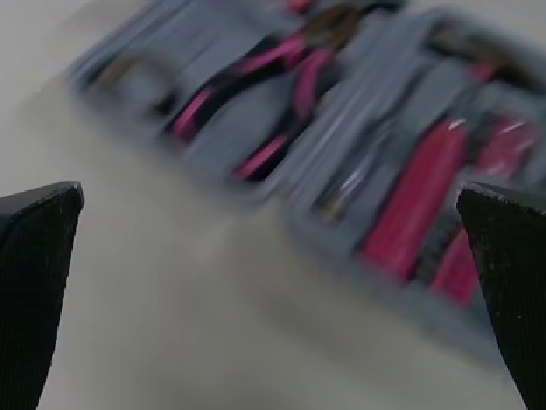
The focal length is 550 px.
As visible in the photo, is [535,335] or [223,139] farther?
[223,139]

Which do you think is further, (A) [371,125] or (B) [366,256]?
(A) [371,125]

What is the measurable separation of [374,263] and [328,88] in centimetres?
10.4

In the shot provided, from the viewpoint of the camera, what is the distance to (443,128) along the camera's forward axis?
29.7cm

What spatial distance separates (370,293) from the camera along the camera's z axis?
24.9cm

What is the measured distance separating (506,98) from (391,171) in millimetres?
90

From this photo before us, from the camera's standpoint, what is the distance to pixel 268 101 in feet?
0.94

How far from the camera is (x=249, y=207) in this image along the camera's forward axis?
0.847 ft

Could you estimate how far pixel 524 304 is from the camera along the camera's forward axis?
0.09m

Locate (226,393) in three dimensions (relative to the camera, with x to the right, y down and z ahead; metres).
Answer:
(-0.018, 0.071, 0.213)

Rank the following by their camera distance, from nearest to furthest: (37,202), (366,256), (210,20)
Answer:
(37,202) → (366,256) → (210,20)

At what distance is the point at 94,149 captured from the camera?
257 mm

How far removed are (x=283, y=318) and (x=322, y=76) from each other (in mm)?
136

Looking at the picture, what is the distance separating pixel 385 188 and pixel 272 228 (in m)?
0.06

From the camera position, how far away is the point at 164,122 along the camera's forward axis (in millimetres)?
263

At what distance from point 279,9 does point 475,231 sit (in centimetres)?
25.8

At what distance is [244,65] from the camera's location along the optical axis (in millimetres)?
294

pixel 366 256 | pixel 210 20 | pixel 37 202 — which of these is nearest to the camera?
pixel 37 202

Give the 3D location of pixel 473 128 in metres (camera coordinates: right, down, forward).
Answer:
(0.107, -0.042, 0.305)

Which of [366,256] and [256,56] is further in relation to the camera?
[256,56]

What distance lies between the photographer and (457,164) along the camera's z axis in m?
0.28

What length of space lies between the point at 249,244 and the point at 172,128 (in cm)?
6.8

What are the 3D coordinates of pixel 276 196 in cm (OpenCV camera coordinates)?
(0.1, -0.4, 26.1)
